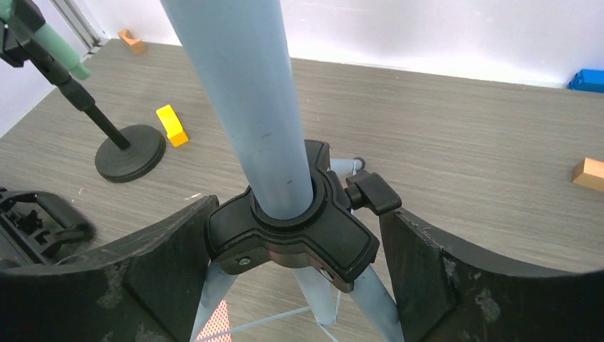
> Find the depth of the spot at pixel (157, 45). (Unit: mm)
677 millimetres
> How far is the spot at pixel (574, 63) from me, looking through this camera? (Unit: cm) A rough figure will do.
47 centimetres
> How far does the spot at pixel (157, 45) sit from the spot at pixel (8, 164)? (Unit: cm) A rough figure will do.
36 centimetres
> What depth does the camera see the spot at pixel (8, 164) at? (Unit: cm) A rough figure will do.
52 centimetres
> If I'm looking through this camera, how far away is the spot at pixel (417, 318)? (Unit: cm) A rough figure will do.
10 centimetres
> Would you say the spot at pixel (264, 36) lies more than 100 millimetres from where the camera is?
no
